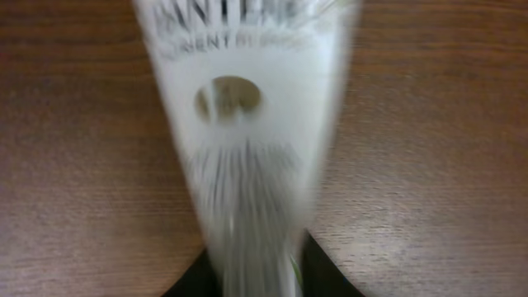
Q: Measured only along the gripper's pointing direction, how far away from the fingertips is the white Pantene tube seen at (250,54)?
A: about 63 mm
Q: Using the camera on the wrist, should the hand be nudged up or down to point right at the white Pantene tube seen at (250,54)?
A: up
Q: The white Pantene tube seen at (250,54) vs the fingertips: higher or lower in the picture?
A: higher
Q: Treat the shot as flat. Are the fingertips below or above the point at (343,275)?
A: above
